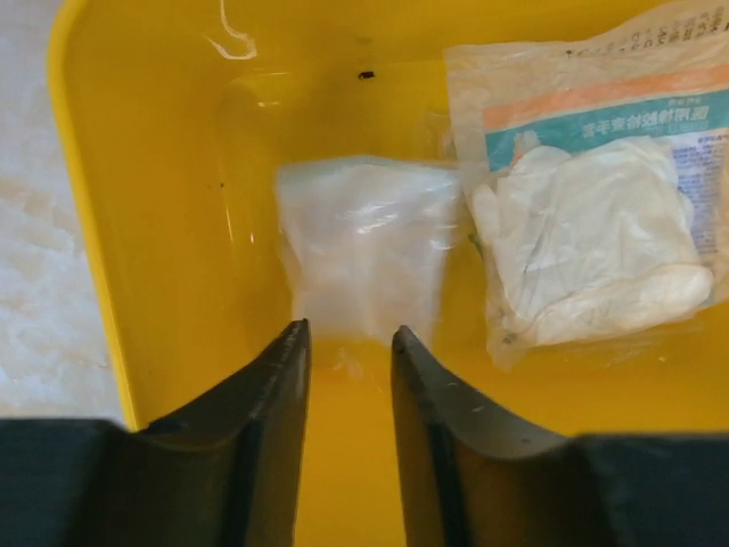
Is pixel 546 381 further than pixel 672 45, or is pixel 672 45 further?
pixel 546 381

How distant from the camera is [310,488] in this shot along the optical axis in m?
0.163

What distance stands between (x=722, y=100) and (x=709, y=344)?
10.2 centimetres

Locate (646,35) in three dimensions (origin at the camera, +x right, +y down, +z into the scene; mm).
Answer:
(83, -70, 146)

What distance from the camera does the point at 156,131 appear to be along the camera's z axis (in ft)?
0.462

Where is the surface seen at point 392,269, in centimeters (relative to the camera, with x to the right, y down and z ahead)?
(1.1, -0.2, 20.4)

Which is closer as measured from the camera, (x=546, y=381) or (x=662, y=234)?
(x=662, y=234)

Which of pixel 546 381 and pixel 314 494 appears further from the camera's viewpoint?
pixel 546 381

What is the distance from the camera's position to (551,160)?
17.1 cm

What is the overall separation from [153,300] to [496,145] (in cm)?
11.9

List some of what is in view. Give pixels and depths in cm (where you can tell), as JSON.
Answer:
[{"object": "clear plastic bag", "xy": [368, 239]}, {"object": "glove packet", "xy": [597, 218], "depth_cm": 17.6}]

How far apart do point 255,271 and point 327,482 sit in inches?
4.10

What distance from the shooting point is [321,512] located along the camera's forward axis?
0.153 metres

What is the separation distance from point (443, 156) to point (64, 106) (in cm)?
15.5

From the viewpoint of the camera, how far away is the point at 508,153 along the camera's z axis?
17.0 cm

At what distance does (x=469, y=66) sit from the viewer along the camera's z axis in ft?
0.513

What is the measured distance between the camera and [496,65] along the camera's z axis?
156 mm

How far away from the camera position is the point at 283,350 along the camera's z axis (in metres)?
0.117
